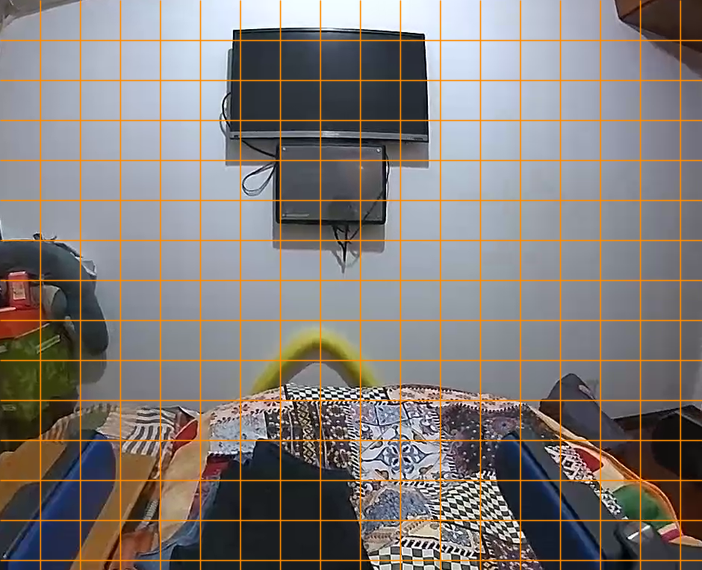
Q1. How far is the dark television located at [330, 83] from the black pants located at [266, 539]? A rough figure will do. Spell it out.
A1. one hundred forty-four centimetres

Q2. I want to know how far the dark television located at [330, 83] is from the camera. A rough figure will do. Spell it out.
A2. one hundred fifty-three centimetres

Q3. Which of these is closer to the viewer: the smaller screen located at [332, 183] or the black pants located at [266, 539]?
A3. the black pants

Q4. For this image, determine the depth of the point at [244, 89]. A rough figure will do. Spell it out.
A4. one hundred fifty-one centimetres

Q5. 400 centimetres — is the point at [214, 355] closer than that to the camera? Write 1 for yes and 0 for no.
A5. 1

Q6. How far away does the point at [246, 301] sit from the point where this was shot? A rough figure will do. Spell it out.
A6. one hundred sixty-eight centimetres

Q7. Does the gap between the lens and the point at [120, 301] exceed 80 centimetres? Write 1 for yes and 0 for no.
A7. 1

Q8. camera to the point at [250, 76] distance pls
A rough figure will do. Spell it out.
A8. one hundred fifty centimetres

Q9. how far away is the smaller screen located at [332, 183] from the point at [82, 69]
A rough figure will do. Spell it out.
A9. one hundred thirteen centimetres

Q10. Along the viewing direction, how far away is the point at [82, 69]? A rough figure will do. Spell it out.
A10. one hundred forty-seven centimetres

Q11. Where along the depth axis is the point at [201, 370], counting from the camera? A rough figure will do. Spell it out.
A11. one hundred seventy centimetres

